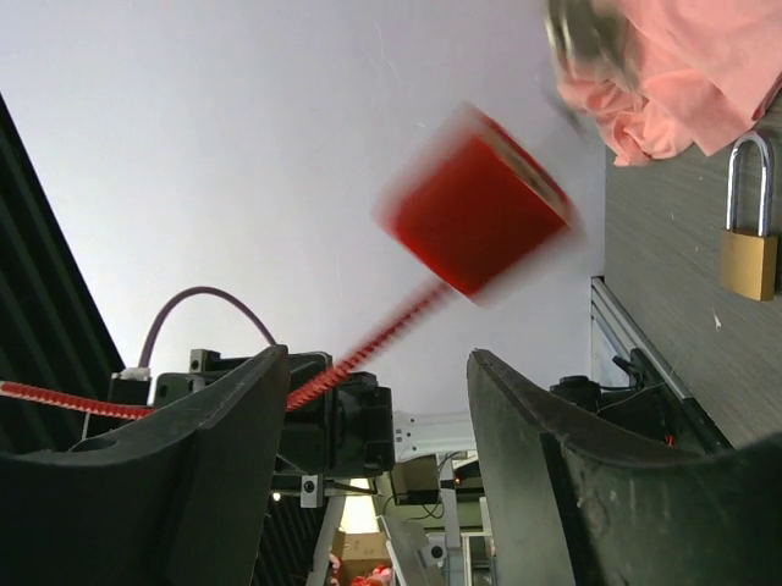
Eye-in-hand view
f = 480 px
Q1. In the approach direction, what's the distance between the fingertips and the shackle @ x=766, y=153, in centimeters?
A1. 19.4 cm

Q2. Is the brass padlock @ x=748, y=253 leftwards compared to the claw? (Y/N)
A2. N

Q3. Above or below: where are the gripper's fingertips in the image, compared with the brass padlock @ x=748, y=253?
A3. below

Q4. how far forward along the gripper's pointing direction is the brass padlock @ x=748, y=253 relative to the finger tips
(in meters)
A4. 0.159 m

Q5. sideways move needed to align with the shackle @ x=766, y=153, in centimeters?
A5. 25.5 cm right

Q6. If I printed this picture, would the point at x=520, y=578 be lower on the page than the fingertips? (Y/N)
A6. Y

